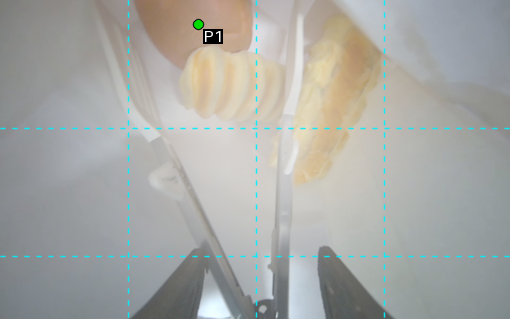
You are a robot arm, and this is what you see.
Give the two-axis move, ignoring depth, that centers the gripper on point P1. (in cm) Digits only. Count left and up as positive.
(+4, +11)
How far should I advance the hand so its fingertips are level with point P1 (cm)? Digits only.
10
